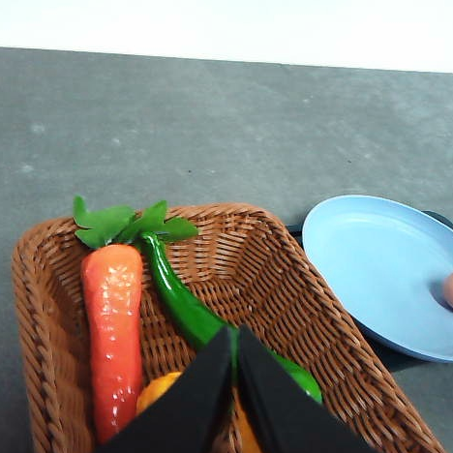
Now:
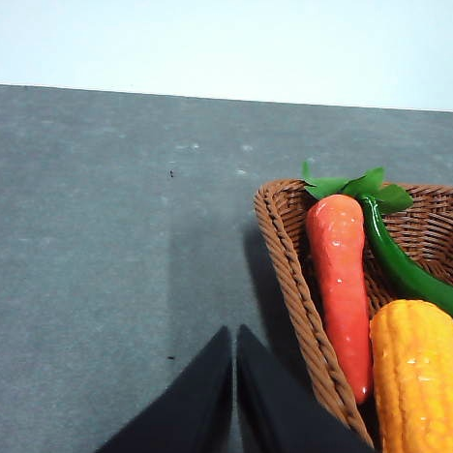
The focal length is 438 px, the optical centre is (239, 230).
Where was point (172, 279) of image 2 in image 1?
out of view
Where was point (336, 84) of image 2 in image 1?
[148, 33]
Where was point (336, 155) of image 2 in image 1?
[145, 133]
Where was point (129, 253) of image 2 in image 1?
out of view
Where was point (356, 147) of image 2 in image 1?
[168, 119]
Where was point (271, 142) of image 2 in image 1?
[69, 118]
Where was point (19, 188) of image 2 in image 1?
out of view
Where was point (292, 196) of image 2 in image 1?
[66, 239]
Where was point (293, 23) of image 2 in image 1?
out of view
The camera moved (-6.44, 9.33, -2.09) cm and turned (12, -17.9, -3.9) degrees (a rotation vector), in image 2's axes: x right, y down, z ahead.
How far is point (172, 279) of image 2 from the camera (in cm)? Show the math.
Match in image 1: out of view, so can't triangulate
Depth by eye ~ 33.2 cm
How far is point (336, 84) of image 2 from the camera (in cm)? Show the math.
Match in image 1: (148, 33)
Lens distortion: small
Corrected for the turn = (148, 33) rotated by (-12, 17.9, 3.9) degrees = (298, 136)
Parallax in y = 136 - 84 = 52 px
Pixels from centre = 136 - 230 = -94 px
Depth = (focal length * move down - pixels from centre * move ahead) / parallax = (438 * 9.33 - (-94) * (-2.09)) / 52 = (4086.54 - 196.46) / 52 = 3890.08 / 52 = 74.8 cm
